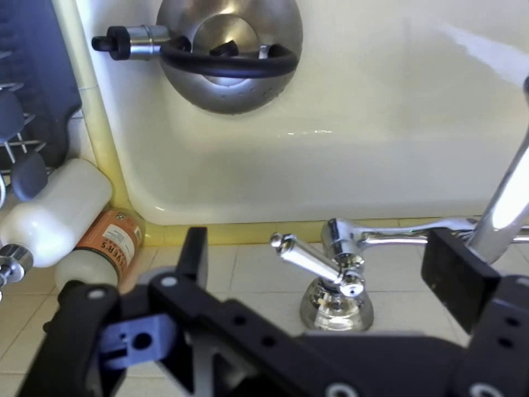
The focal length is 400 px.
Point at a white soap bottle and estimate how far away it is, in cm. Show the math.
Location: (44, 225)
Edge pixels: (13, 208), (59, 259)
Apparent span = √((59 - 13)² + (259 - 208)²) = 69 px
Actual span ≈ 6.7 cm
Depth = focal length × actual span / apparent span = 400 × 6.7 / 69 = 38.8 cm
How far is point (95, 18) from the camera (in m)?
0.436
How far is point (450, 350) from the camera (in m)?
0.090
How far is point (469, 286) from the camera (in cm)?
12.9
